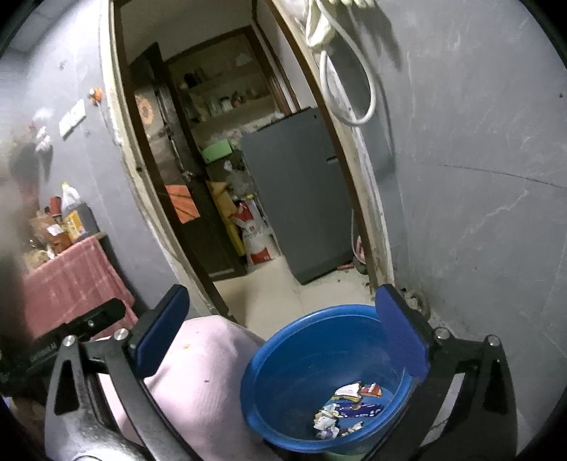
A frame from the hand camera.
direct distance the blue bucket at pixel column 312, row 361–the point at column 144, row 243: 659mm
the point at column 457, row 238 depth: 446mm
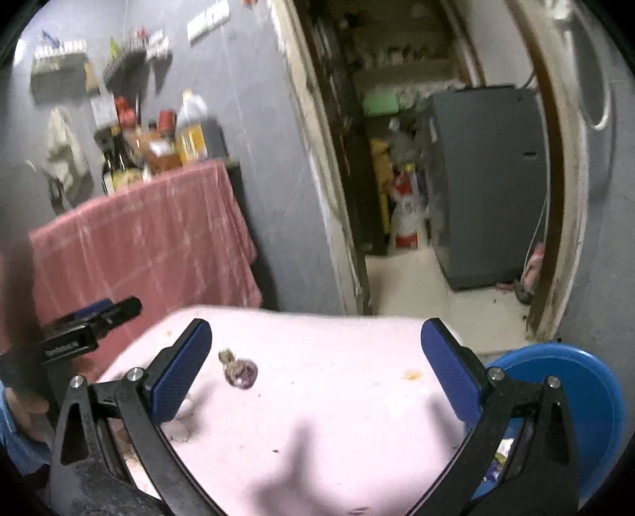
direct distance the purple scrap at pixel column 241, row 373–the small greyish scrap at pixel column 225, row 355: 45mm
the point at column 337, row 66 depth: 1086mm
